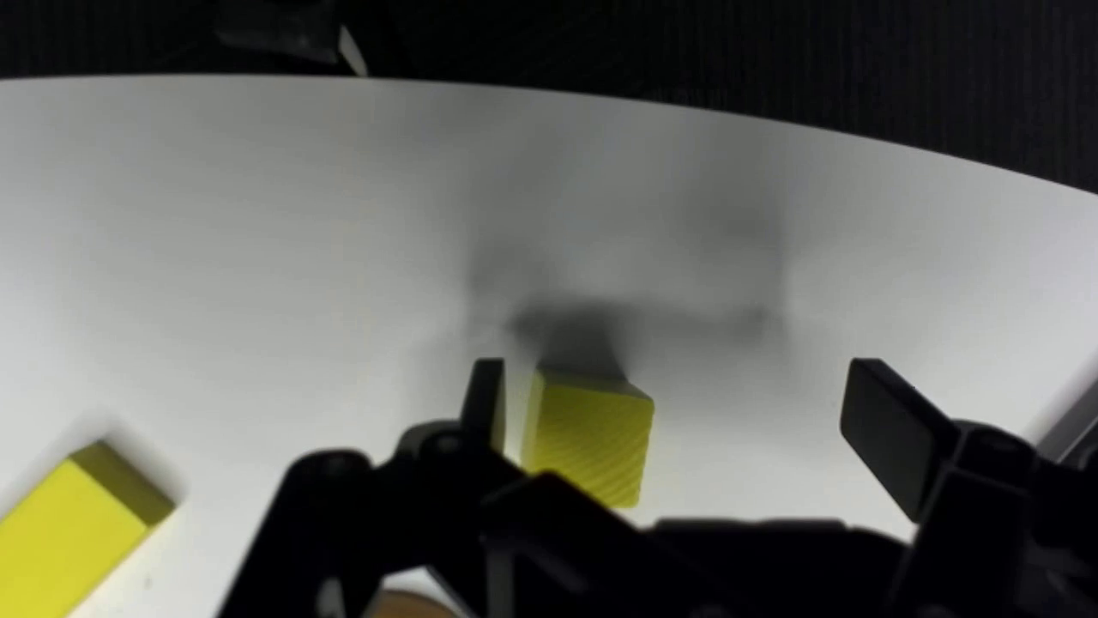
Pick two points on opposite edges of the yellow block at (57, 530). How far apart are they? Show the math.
Real size ≈ 2.9 cm
Edges: (25, 498), (104, 577)
Size in pixels = sqrt((104 - 25)^2 + (577 - 498)^2) = 112 px
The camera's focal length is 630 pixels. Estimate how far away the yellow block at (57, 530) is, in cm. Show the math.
Distance = focal length * real size / size in pixels = 630 * 2.9 / 112 = 16.3 cm
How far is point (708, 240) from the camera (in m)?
0.20
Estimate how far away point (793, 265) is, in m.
0.20
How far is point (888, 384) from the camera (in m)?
0.14
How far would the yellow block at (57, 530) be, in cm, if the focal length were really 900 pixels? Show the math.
Distance = focal length * real size / size in pixels = 900 * 2.9 / 112 = 23.3 cm
